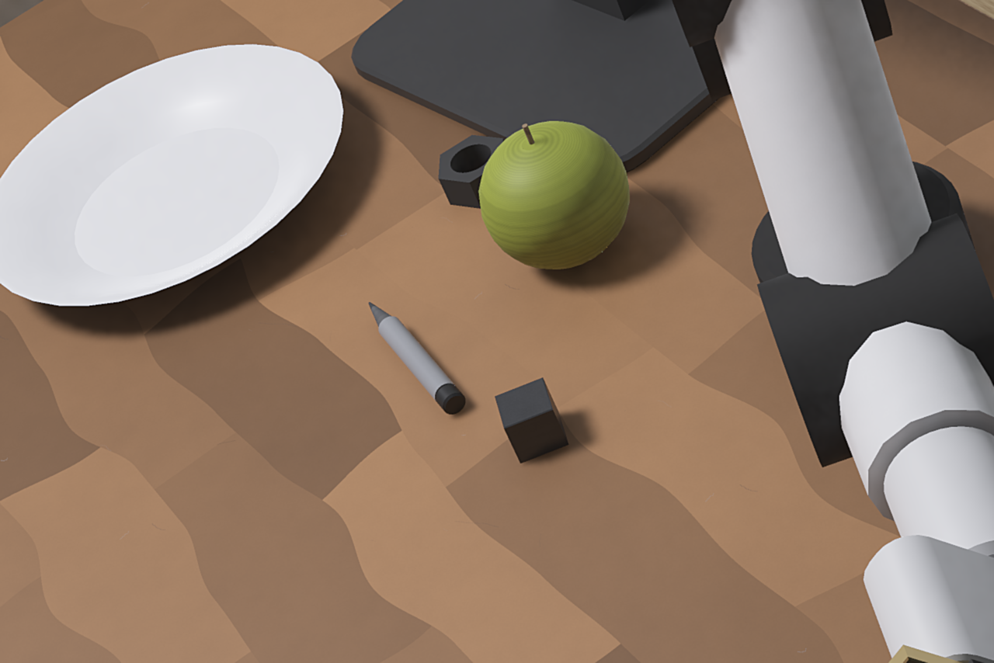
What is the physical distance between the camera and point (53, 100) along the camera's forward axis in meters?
1.530

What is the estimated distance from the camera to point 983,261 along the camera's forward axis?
1.180 m

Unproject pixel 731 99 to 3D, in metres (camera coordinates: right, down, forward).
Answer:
(0.111, -0.110, 1.323)

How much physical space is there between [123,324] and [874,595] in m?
0.583

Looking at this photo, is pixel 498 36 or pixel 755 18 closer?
pixel 755 18

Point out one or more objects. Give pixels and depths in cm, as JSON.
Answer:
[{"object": "cube", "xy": [531, 420], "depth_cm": 117.1}, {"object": "marker", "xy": [418, 362], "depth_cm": 124.0}]

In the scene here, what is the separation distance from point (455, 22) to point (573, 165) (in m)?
0.226

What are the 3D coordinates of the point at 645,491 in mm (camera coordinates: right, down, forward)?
(61, 66, 1147)

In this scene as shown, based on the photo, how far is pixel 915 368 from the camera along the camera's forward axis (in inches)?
36.86

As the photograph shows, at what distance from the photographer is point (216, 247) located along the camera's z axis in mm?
1369

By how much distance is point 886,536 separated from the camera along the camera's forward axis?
1.083m

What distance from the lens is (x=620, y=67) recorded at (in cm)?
135.5

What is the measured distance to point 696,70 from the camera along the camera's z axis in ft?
4.370

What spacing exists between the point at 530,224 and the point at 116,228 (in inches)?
10.73

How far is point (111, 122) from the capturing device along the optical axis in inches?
57.66

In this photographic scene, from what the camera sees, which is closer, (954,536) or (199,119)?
(954,536)

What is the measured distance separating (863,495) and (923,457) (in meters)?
0.192
